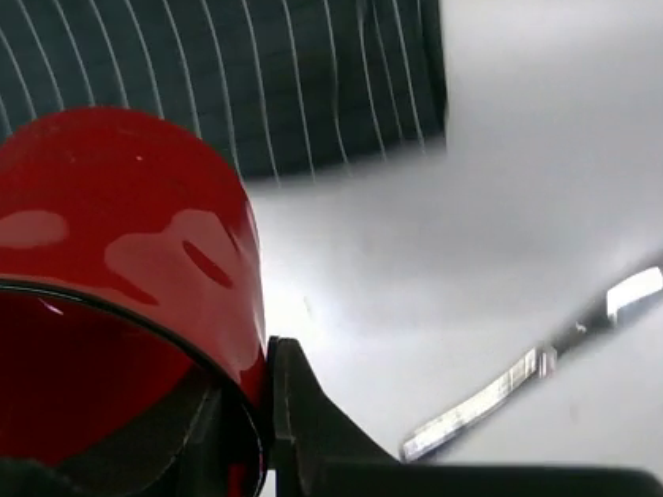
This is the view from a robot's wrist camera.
<question>Is the point at (511, 227) farther from the camera than the point at (0, 379), or is it the other way around?</question>
<answer>point at (511, 227)</answer>
<question>Depth to the point at (526, 439), please. I need it in inches. Leave out the unit.</question>
<answer>12.8</answer>
<question>I'm trying to figure out if the point at (231, 364) or the point at (116, 344) is closer to the camera. Which?</question>
<answer>point at (231, 364)</answer>
<question>Distance between the point at (0, 379) and the point at (526, 439) please
I need it in inches. Leave out the unit.</question>
<answer>10.3</answer>
